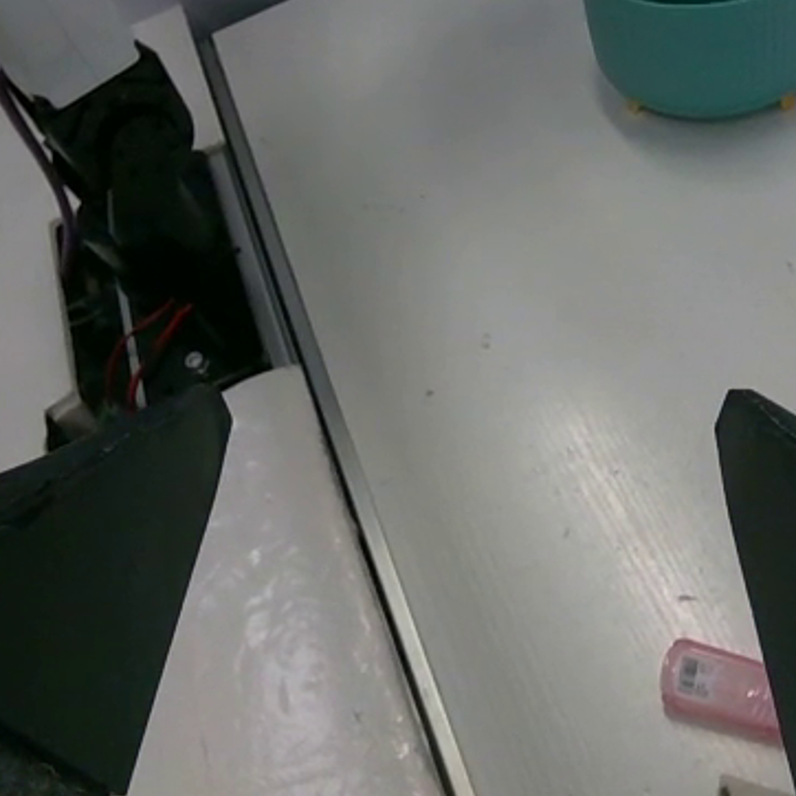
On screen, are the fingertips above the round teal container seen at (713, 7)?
No.
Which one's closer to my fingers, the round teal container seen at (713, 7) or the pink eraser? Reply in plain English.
The pink eraser, it's closer.
